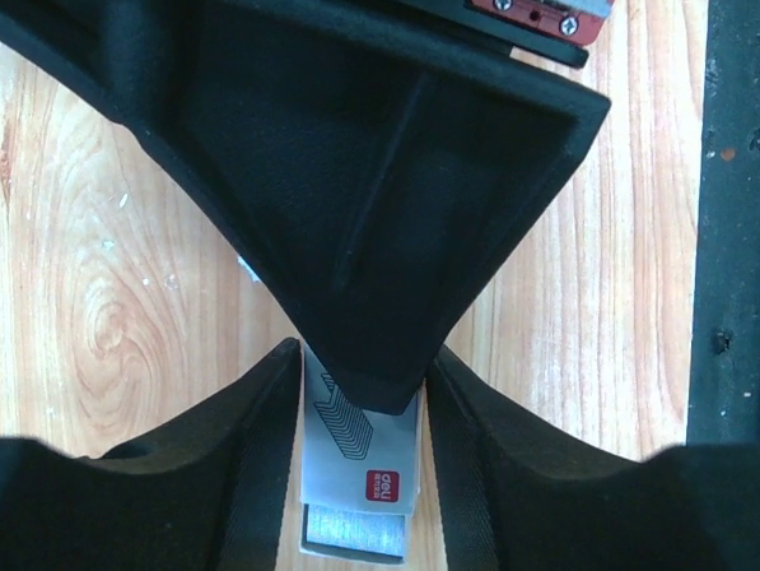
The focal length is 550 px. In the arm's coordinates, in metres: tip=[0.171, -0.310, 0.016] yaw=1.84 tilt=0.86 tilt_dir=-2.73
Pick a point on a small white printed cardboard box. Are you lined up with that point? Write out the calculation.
Small white printed cardboard box: at (360, 448)
Spot straight below the gripper: (362, 349)
Offset right in the image: about 0.002 m
Offset up in the image: about -0.023 m
Image right, in the arm's axes = (cos(yaw), sin(yaw)) = (cos(1.84), sin(1.84)) = (-0.266, 0.964)
Image up, in the arm's axes = (-sin(yaw), cos(yaw)) = (-0.964, -0.266)
Move = offset right * image right + offset up * image up = 0.002 * (-0.266, 0.964) + (-0.023) * (-0.964, -0.266) = (0.022, 0.008) m
New position = tip + move = (0.171, -0.310) + (0.022, 0.008) = (0.193, -0.302) m
Distance to move = sqrt(0.022^2 + 0.008^2) = 0.023 m
Lined up (within 0.02 m)? 0.023 >= 0.02, so no
